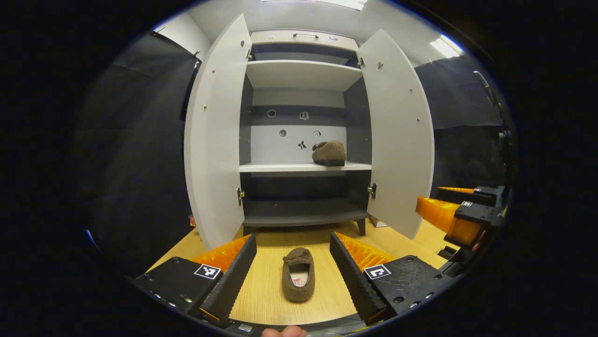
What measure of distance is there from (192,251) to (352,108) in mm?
948

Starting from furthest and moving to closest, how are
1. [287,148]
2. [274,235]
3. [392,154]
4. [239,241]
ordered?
[287,148] > [274,235] > [392,154] > [239,241]

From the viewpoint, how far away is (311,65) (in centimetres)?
45.6

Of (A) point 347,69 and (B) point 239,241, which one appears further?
(A) point 347,69

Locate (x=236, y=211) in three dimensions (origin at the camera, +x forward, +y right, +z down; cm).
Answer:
(38.1, -17.4, 13.4)

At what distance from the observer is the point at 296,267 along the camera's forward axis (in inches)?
12.08

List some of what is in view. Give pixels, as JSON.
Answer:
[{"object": "floor slipper", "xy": [298, 280]}]

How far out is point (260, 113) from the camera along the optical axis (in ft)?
2.13

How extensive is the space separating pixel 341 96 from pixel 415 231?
735 millimetres

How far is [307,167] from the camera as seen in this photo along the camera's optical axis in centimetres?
44.8

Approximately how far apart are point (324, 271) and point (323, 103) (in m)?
0.78

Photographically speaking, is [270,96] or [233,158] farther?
[270,96]

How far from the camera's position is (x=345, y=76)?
52.2 centimetres

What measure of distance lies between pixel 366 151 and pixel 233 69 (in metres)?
0.56

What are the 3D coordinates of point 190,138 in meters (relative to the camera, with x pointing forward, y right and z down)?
(0.179, -0.163, -0.054)

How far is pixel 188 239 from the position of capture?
41.5 centimetres

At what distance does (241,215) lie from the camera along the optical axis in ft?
1.38

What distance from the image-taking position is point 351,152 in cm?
65.9
